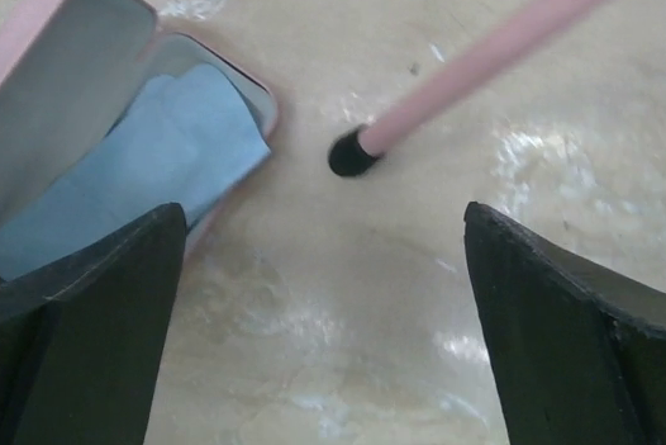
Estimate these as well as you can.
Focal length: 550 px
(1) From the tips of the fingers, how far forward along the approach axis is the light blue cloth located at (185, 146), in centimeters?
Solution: Around 9.5 cm.
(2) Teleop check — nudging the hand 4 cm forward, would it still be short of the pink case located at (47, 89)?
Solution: Yes.
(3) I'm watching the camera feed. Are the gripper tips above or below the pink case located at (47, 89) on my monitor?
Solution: Below.
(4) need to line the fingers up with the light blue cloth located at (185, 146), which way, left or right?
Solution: Left.
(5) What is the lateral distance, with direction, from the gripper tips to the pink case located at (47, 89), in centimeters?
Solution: 10.5 cm left.
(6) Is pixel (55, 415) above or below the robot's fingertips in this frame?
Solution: Below.
